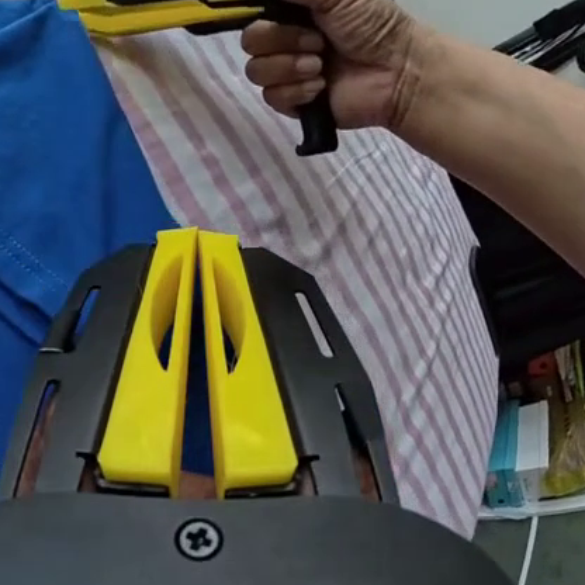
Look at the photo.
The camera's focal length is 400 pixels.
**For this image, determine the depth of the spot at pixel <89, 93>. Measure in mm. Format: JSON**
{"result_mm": 175}

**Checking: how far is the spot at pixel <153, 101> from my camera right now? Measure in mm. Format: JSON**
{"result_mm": 231}

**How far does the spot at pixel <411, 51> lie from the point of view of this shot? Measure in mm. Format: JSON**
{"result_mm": 199}

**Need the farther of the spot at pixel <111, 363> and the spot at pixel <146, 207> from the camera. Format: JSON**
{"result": "spot at pixel <146, 207>"}

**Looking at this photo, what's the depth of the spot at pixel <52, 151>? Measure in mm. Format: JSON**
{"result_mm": 157}

